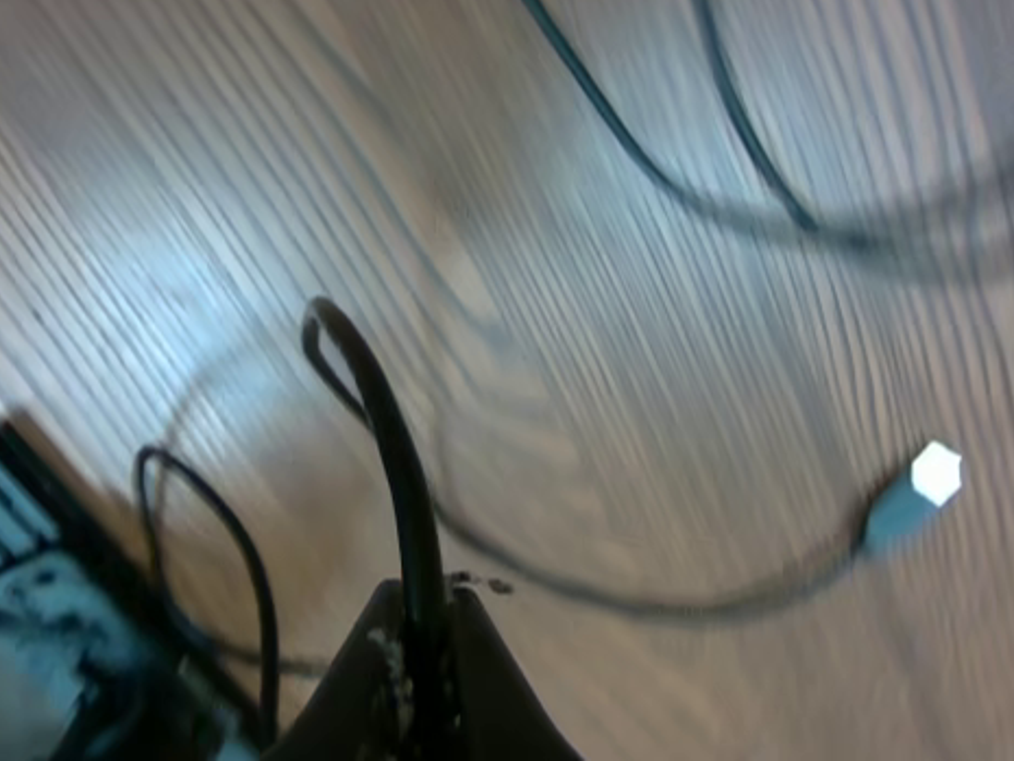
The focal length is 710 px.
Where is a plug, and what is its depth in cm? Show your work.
Position in the image: (910, 500)
Endpoints: (864, 547), (957, 454)
Size in pixels = sqrt((957 - 864)^2 + (547 - 454)^2) = 132 px
True size: about 5.0 cm
Distance from the camera = focal length * true size / size in pixels = 710 * 5.0 / 132 = 26.9 cm
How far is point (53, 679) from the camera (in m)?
0.321
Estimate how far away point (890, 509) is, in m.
0.276
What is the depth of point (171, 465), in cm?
29.6
